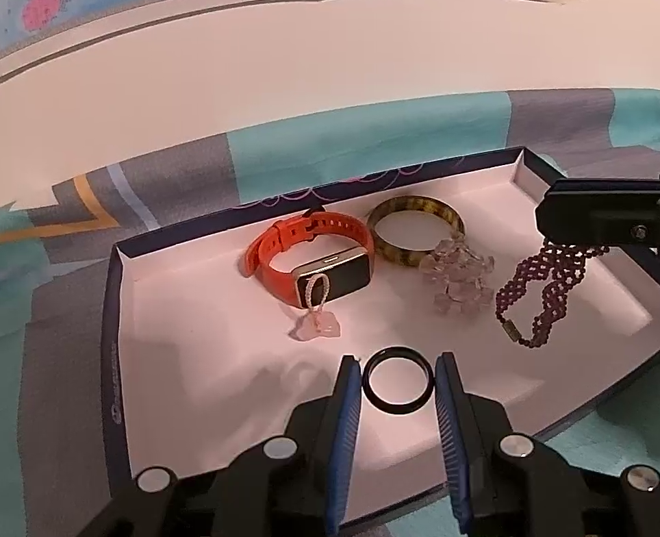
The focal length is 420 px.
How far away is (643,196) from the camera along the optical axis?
102mm

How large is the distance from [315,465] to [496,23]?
1.238 ft

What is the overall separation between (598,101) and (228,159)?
40.0cm

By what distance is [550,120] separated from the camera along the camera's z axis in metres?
0.372

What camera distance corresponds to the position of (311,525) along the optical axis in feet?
0.223

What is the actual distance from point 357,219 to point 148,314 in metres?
0.137

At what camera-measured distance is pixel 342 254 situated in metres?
0.220

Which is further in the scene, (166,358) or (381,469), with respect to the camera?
(166,358)

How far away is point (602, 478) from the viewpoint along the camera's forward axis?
0.064 meters

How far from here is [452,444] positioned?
83 millimetres

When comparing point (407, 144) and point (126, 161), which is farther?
point (407, 144)

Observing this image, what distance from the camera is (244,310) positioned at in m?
0.228

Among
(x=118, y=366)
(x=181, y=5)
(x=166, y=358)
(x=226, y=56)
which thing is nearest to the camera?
(x=118, y=366)

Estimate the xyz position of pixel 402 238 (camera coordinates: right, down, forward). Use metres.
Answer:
(0.046, -0.019, 0.264)

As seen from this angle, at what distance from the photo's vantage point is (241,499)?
0.220 feet

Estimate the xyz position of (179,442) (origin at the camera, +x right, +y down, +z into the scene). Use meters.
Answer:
(-0.071, 0.078, 0.173)

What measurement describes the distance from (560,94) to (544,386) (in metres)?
0.336

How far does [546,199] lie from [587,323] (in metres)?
0.116

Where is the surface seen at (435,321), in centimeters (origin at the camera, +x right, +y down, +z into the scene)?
(5.5, 2.8, 21.4)

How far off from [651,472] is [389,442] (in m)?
0.124

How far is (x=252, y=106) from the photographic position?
0.300m

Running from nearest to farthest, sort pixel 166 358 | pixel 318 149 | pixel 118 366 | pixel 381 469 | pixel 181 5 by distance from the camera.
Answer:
pixel 381 469 → pixel 118 366 → pixel 166 358 → pixel 181 5 → pixel 318 149

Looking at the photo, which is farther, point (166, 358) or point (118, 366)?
point (166, 358)
